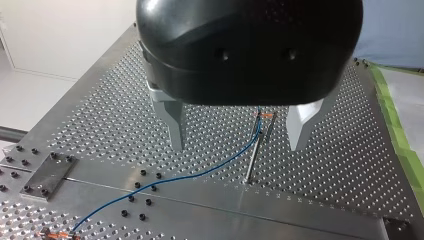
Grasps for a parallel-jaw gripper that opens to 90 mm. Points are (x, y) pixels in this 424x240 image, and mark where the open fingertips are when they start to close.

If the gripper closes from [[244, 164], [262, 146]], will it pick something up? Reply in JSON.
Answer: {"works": true}

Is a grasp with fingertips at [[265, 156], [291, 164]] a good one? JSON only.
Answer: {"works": false, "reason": "misses"}

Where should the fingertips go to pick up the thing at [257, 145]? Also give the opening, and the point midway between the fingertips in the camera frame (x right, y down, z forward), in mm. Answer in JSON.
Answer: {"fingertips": [[246, 152], [262, 158]], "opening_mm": 29, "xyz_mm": [71, 47, 552]}

